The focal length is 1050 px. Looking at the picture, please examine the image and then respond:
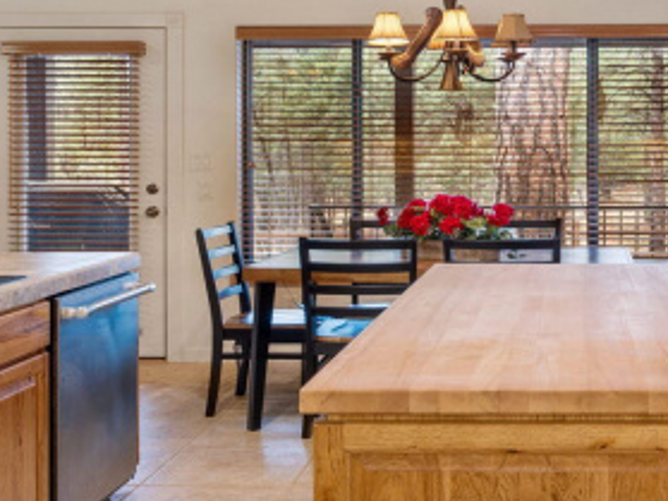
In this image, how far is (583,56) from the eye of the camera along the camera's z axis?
18.3 ft

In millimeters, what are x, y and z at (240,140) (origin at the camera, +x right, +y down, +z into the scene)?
(-486, -622, 5998)

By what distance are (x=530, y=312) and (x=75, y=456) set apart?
1688mm

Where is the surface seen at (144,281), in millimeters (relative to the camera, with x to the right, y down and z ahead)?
(-991, 150, 6142)

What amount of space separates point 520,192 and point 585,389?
4130 millimetres

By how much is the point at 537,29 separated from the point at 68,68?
2610mm

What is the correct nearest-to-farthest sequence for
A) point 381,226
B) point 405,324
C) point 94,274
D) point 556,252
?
1. point 405,324
2. point 94,274
3. point 556,252
4. point 381,226

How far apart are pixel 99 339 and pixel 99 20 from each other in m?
3.00

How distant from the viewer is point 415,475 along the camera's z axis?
1.76 m

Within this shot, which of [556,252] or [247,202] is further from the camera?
[247,202]

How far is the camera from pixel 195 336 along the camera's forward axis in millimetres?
6187

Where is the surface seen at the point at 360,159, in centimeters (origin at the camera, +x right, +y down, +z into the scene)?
(17, -51, 591)

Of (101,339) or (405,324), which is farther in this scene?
(101,339)

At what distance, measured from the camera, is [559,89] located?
5.64 meters

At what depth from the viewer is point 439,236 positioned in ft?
14.6

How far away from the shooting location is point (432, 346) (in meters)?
2.05

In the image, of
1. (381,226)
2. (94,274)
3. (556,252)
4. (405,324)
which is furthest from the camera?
(381,226)

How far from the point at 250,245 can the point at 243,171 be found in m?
0.42

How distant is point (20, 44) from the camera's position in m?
6.15

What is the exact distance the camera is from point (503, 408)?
1689 mm

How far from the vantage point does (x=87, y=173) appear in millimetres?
6191

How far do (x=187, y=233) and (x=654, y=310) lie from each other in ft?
13.3

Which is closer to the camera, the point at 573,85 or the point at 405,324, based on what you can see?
the point at 405,324
